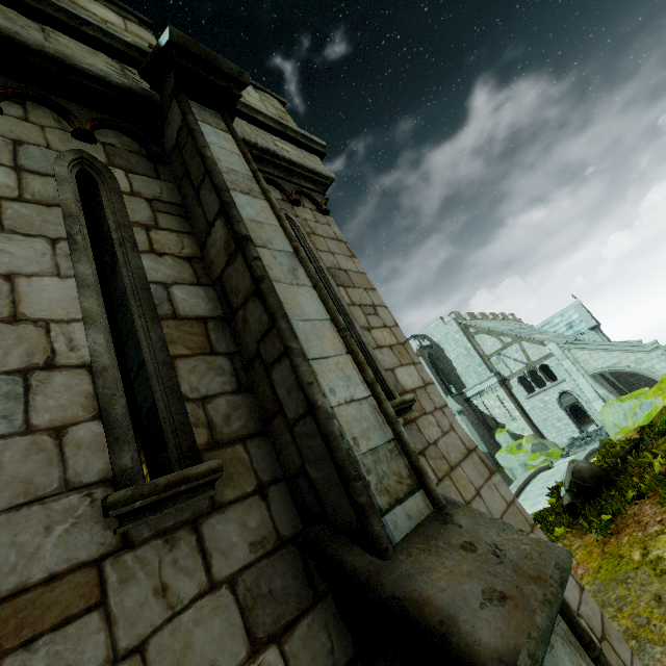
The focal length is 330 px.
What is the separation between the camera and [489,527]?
5.86 ft

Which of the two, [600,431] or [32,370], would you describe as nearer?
[32,370]

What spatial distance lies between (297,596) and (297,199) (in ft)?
12.6

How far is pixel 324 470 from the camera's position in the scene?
1740mm

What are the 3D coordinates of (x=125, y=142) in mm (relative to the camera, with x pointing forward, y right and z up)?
(2904, -1811, 1665)

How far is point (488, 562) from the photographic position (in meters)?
1.54

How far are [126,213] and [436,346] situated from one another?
3303 centimetres

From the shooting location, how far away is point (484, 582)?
142 centimetres

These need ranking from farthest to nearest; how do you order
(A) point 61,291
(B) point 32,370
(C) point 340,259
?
(C) point 340,259 → (A) point 61,291 → (B) point 32,370

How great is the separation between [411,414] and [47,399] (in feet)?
8.54

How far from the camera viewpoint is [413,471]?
2.00m

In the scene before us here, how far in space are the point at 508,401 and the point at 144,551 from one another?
104 ft

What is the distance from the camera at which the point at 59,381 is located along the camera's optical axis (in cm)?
158

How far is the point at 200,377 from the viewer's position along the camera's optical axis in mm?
2029

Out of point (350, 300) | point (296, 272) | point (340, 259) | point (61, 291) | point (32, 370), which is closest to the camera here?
point (32, 370)

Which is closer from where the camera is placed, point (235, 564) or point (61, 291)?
point (235, 564)

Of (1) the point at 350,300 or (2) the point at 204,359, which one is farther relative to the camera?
(1) the point at 350,300

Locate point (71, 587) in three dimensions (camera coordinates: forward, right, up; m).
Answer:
(1.23, -0.96, -0.94)

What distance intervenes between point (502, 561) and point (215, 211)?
2733mm

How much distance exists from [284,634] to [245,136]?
4.38 m

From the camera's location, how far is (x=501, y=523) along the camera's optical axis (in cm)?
182

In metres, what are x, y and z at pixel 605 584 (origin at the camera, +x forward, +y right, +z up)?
(7.28, 5.95, -5.50)

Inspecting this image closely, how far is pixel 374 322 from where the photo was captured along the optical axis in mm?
3672
